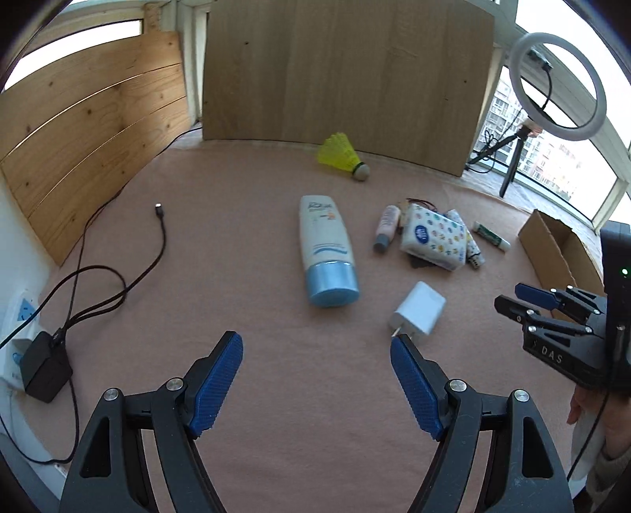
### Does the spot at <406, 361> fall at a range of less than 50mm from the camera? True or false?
false

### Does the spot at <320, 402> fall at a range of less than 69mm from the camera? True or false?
false

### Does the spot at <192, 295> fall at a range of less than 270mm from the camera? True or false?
true

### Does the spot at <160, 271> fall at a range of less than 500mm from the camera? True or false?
true

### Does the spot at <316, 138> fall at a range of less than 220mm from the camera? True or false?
false

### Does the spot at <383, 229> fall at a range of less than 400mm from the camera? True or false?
true

